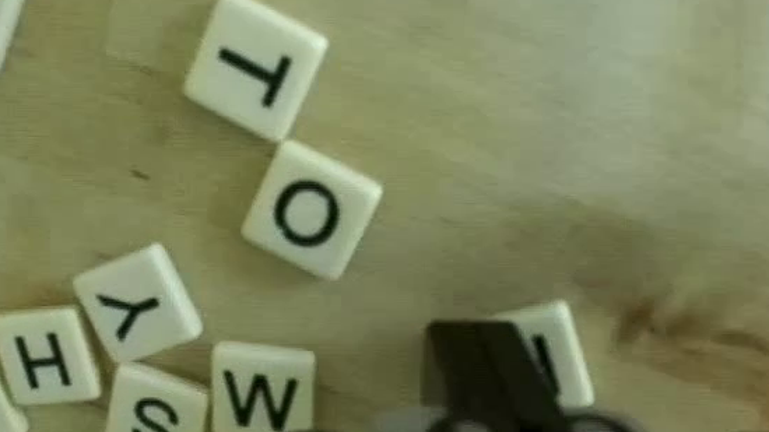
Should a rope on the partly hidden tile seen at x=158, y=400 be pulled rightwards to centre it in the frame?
yes

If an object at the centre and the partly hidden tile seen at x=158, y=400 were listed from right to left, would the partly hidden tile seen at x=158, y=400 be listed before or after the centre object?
after

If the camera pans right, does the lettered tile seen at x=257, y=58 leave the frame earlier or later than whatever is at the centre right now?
earlier

